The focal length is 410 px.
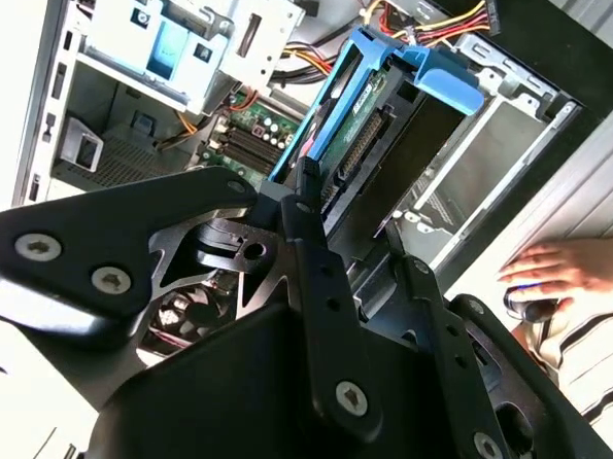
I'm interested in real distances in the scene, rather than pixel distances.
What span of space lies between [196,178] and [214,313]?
1.273 ft

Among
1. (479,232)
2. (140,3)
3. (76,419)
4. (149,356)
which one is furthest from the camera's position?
(149,356)

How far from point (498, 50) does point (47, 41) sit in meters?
0.29

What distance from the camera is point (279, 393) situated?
0.225ft

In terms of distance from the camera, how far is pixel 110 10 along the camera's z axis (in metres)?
0.25

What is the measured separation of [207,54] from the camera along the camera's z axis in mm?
266

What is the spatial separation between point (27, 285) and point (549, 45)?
0.30 metres

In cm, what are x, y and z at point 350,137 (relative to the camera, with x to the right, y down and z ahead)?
(1.5, -3.2, 13.9)

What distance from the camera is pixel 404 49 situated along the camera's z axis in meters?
0.14

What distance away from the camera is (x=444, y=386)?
78 millimetres

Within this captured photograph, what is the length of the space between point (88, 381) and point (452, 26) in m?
0.27

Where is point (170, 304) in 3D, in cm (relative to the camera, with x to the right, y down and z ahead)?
(-15.1, 8.3, 45.4)

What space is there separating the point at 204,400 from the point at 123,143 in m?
0.41

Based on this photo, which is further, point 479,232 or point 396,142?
point 479,232

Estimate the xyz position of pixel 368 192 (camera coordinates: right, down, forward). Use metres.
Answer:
(0.021, -0.012, 0.136)

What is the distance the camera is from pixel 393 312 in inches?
4.63

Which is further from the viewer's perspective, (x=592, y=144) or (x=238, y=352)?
(x=592, y=144)

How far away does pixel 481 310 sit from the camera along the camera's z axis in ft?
0.39

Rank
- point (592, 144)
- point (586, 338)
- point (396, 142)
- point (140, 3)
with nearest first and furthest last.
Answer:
point (396, 142) < point (140, 3) < point (592, 144) < point (586, 338)

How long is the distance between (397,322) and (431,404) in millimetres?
36

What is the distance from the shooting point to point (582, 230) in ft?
1.72

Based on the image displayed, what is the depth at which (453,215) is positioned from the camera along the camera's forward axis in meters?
0.38

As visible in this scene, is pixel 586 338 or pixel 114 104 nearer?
pixel 114 104
